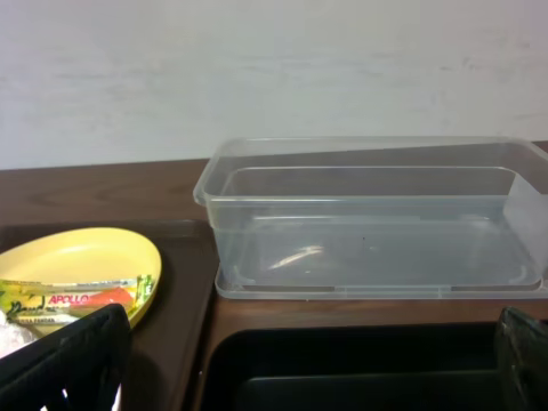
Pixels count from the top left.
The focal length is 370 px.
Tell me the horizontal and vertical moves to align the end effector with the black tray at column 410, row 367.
right by 73 mm, down by 144 mm

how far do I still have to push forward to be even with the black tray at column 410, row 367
around 120 mm

